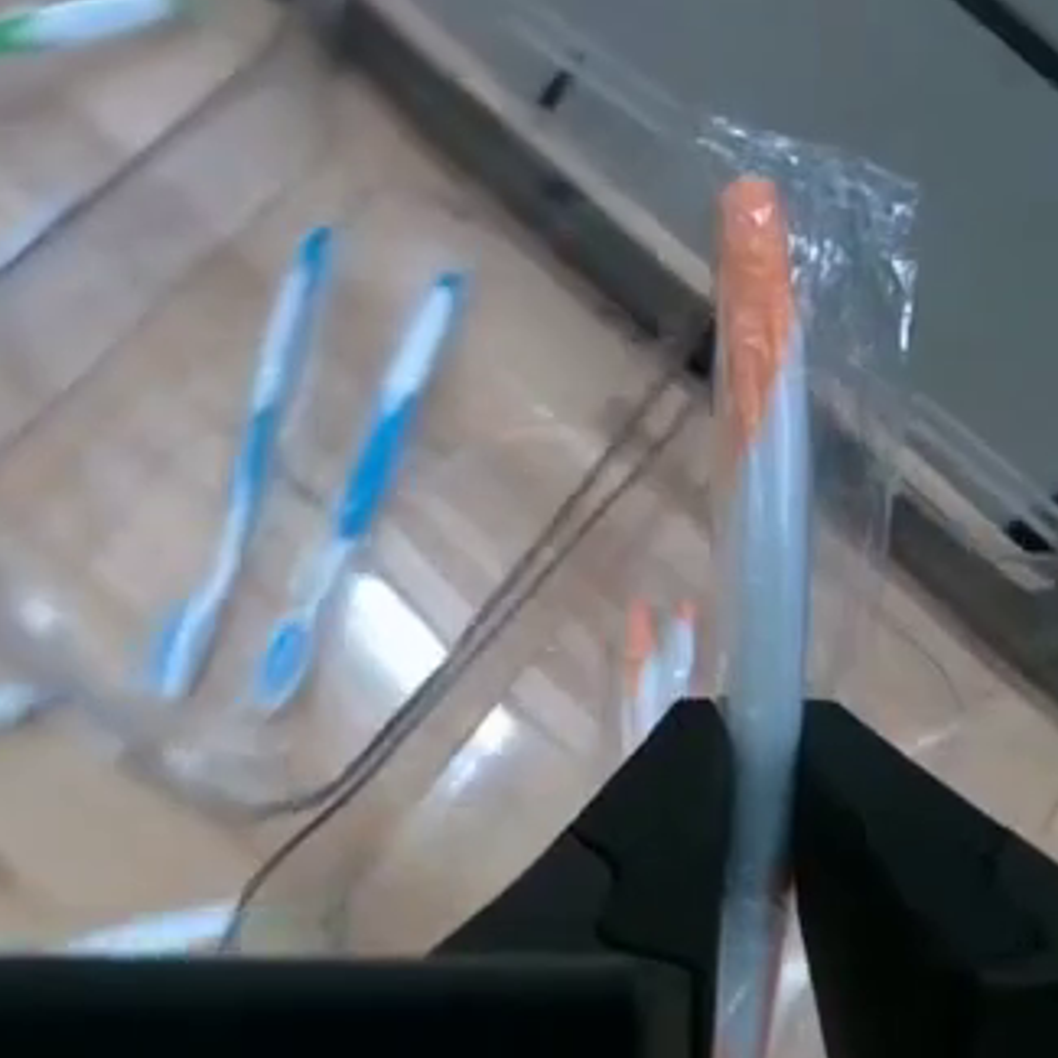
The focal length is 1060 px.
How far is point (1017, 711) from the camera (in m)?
0.425
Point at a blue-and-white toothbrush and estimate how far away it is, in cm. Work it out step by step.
Location: (320, 571)
Endpoints: (263, 709), (453, 273)
Size in pixels = sqrt((453 - 263)^2 + (709 - 273)^2) = 476 px
Actual size: about 18.1 cm
Depth = focal length * actual size / size in pixels = 1060 * 18.1 / 476 = 40.3 cm
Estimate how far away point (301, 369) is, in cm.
39.1
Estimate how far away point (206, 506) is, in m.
0.376
